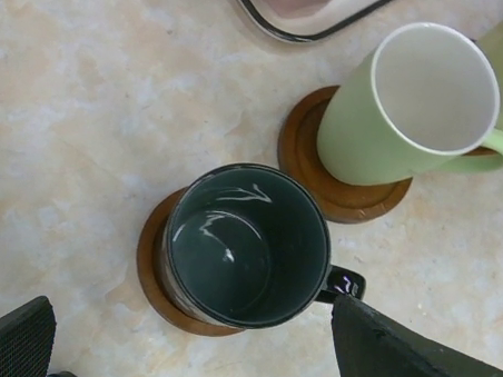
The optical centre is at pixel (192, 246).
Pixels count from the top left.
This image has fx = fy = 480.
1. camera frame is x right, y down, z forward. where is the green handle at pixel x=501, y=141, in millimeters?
(189, -64, 292)
